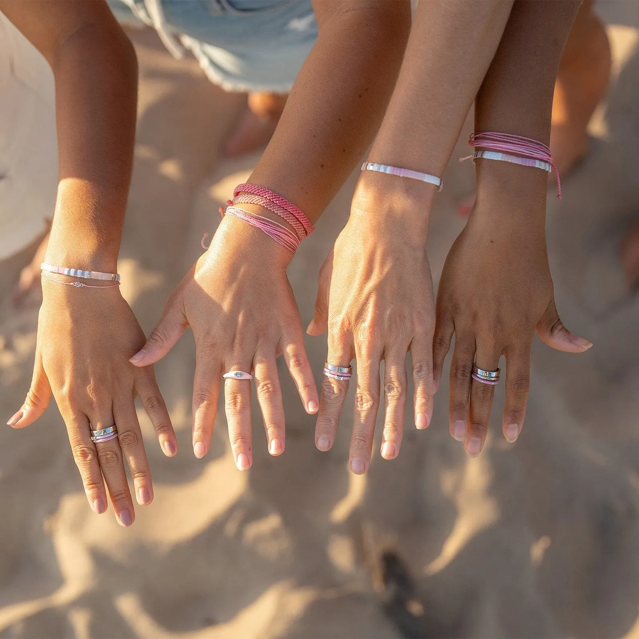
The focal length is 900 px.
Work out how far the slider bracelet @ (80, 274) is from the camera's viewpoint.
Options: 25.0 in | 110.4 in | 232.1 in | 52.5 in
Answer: 25.0 in
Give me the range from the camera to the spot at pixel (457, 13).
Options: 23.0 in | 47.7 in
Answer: 23.0 in
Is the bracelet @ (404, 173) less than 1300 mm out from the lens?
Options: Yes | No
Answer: Yes
